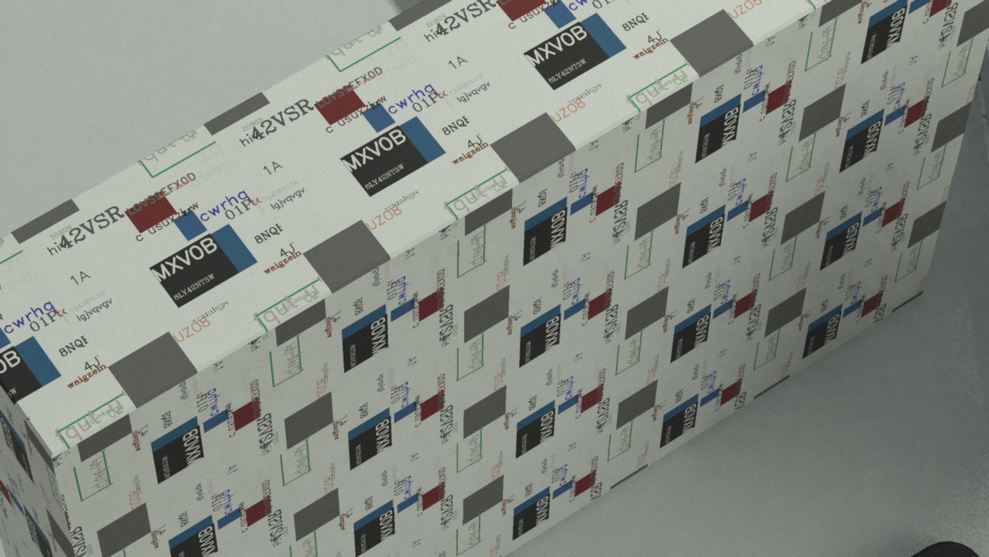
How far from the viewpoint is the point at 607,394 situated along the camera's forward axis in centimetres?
89.8

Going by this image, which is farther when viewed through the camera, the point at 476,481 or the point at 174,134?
the point at 174,134

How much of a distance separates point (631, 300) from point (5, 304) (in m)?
0.188

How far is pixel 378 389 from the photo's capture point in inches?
31.65

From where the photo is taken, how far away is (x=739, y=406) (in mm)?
969

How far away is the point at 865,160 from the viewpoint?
0.883 metres

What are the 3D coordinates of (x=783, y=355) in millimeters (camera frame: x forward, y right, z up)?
(959, 87, -23)

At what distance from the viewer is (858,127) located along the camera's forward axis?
862 millimetres

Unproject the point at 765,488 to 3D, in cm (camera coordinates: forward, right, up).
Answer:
(95.8, 8.1, -6.3)

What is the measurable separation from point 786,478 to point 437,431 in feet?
0.507

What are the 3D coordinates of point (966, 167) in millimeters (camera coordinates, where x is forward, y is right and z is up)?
(1015, 150, 35)

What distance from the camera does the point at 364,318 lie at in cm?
76.8

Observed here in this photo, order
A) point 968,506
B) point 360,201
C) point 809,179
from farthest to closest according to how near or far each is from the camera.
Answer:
point 968,506
point 809,179
point 360,201

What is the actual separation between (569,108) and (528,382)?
0.109m

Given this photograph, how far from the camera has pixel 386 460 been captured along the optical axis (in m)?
0.840

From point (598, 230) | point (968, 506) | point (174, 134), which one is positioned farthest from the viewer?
point (174, 134)

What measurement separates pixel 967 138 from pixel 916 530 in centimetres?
14.0

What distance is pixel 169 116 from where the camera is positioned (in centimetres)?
102.1

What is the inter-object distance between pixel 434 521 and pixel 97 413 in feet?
0.592

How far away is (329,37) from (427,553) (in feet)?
0.676

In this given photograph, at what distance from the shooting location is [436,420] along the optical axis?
0.840 m

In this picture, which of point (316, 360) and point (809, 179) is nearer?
point (316, 360)
